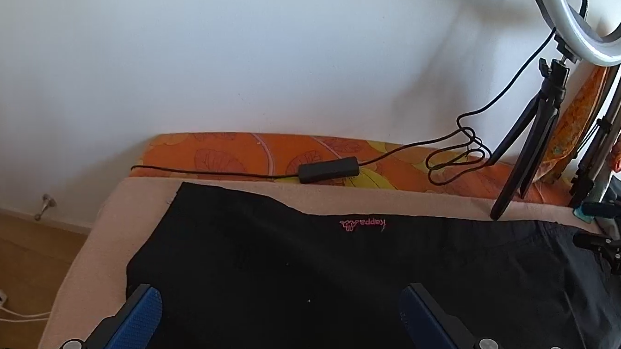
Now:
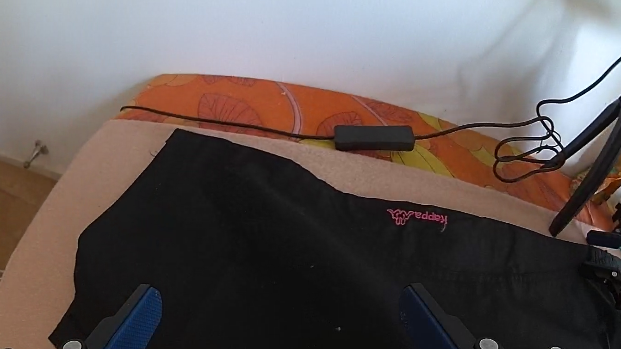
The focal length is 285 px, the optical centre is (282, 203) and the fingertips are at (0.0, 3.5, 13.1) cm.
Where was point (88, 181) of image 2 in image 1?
[118, 227]
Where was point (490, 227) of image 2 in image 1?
[423, 222]
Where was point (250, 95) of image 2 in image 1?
[233, 147]
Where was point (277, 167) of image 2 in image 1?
[258, 202]
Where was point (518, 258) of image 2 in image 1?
[453, 241]
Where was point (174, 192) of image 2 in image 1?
[190, 228]
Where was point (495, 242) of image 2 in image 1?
[428, 232]
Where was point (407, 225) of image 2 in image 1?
[356, 230]
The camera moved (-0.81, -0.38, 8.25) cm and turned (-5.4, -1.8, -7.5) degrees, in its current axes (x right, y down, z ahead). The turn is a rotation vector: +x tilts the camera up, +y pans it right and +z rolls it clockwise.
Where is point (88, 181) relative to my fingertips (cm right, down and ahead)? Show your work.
Match in image 1: (118, 227)
Lens distortion: too large to triangulate
Depth by eye ≈ 19.2 cm
Right of the camera ≈ -15.8 cm
Down from the camera ≈ -1.8 cm
Offset = (right, down, depth) − fingertips = (-15.8, -1.8, 19.2) − (0.0, 3.5, 13.1) = (-15.8, -5.3, 6.1) cm
Between the fingers? no
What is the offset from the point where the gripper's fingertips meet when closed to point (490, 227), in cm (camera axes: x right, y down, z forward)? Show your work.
Match in image 1: (423, 222)
Lens distortion: too large to triangulate
Depth by eye ≈ 17.7 cm
Right of the camera ≈ 16.1 cm
Down from the camera ≈ 1.9 cm
Offset = (right, down, depth) − fingertips = (16.1, 1.9, 17.7) − (0.0, 3.5, 13.1) = (16.1, -1.6, 4.6) cm
Between the fingers? no
